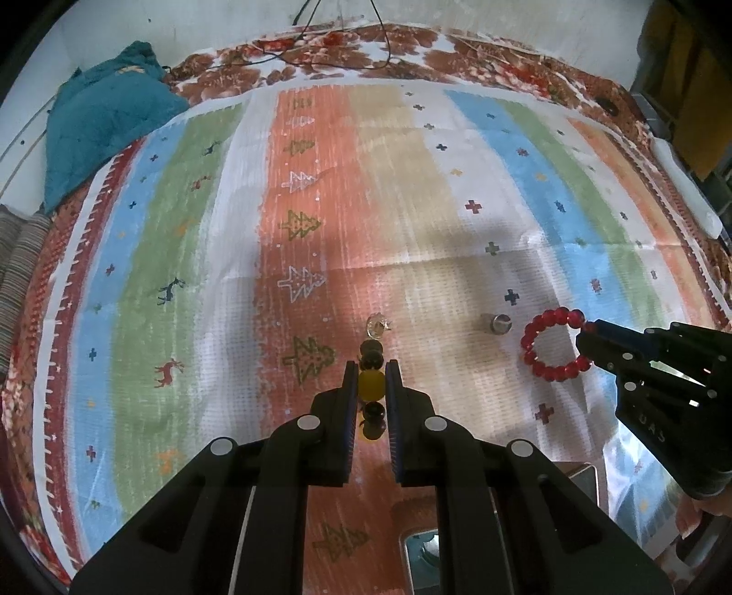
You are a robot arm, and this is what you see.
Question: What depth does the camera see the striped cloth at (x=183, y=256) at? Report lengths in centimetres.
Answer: 24.7 cm

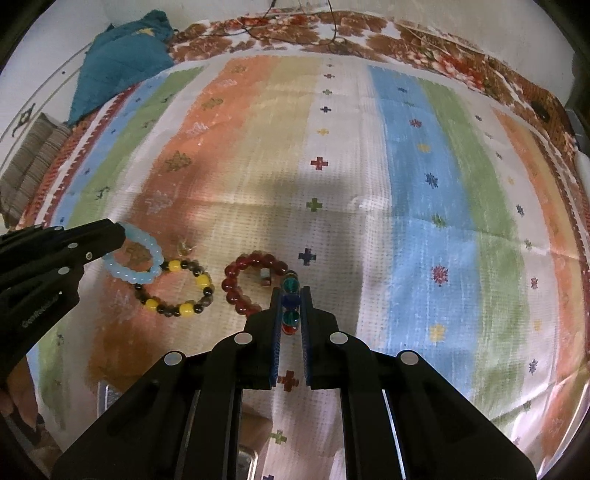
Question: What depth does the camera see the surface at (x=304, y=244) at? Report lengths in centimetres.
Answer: 21.3 cm

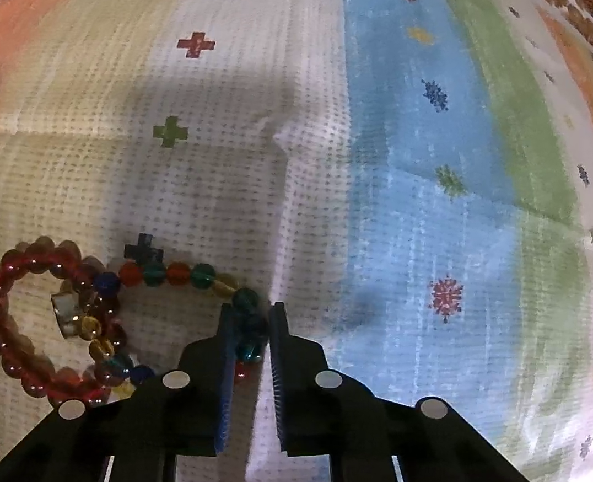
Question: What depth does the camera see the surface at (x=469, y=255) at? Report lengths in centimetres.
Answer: 15.9 cm

